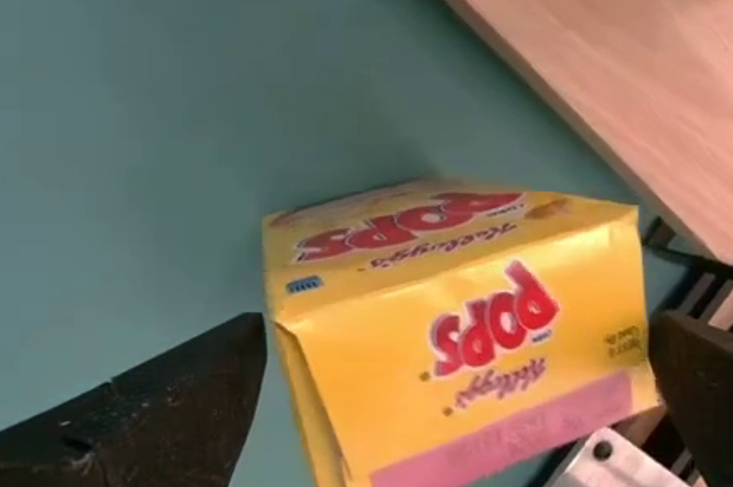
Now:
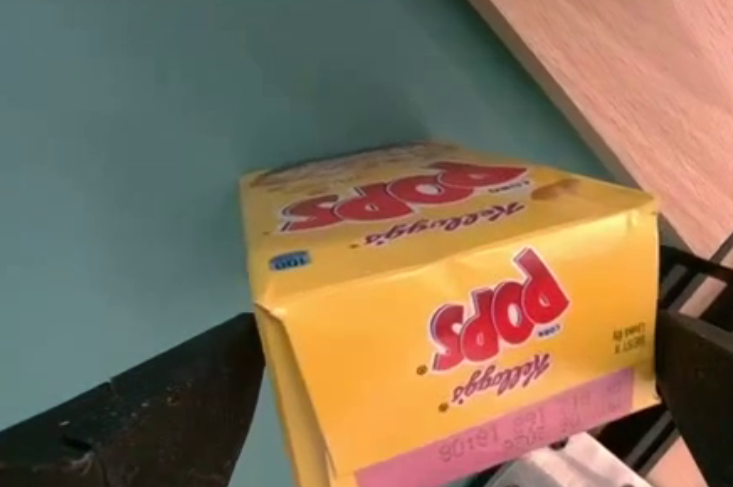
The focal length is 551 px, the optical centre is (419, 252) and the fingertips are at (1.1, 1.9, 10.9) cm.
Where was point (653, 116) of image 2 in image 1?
[671, 137]
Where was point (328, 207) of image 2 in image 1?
[340, 238]
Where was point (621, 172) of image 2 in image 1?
[644, 191]
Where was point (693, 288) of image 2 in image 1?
[724, 294]
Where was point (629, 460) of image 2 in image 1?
[675, 469]
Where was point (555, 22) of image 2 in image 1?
[570, 57]
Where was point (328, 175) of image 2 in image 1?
[340, 212]
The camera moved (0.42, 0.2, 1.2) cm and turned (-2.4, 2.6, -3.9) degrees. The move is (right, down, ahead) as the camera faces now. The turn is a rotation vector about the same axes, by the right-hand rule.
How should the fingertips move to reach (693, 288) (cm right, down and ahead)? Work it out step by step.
Match in image 1: (724, 294)
Lens distortion: small
Without the rotation = (724, 294) rotated by (2.4, -2.6, 3.9) degrees = (689, 289)
Disparity in x = 689 - 693 = -4 px, too small to triangulate
Depth ≈ 25.6 cm
Right of the camera = (x - centre x) * depth / focal length = (693 - 419) * 25.6 / 551 = 12.7 cm
Down from the camera = (y - centre y) * depth / focal length = (288 - 252) * 25.6 / 551 = 1.7 cm
From the fingertips = (right, down, depth) - fingertips = (12.7, 1.7, 25.6) - (1.1, 1.9, 10.9) = (11.6, -0.2, 14.7) cm
Between the fingers? no
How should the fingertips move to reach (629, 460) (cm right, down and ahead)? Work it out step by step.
Match in image 1: (675, 469)
Lens distortion: small
Without the rotation = (675, 469) rotated by (2.4, -2.6, 3.9) degrees = (628, 454)
Disparity in y = 454 - 460 = -6 px, too small to triangulate
Depth ≈ 27.0 cm
Right of the camera ≈ 10.4 cm
Down from the camera ≈ 10.3 cm
From the fingertips = (right, down, depth) - fingertips = (10.4, 10.3, 27.0) - (1.1, 1.9, 10.9) = (9.3, 8.4, 16.1) cm
Between the fingers? no
